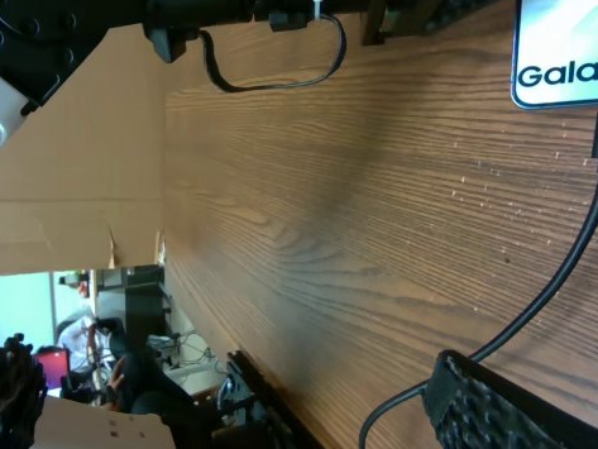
State the distance between the gripper fingertips and the phone near (582, 39).
Around 21.6 cm, I'd say.
